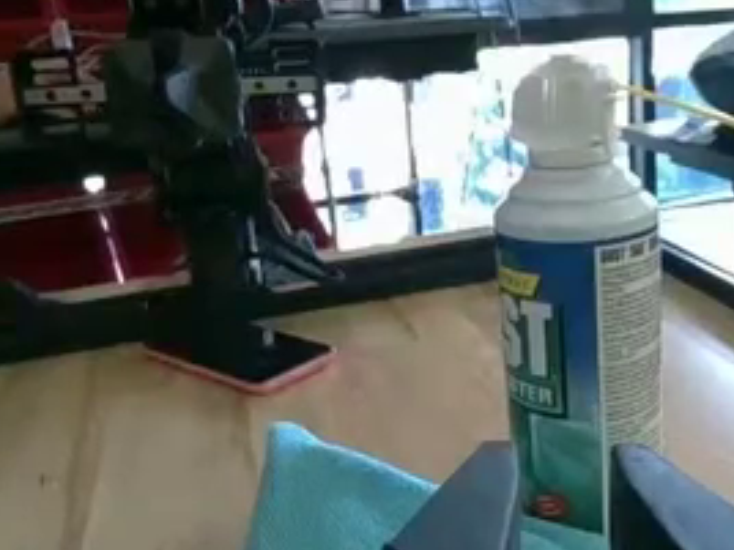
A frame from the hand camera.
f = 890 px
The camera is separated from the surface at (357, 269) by 80.1 cm.
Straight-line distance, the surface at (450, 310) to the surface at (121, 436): 27.3 cm.
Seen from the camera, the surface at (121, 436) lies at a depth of 56.8 cm.
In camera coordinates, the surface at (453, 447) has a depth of 49.6 cm.
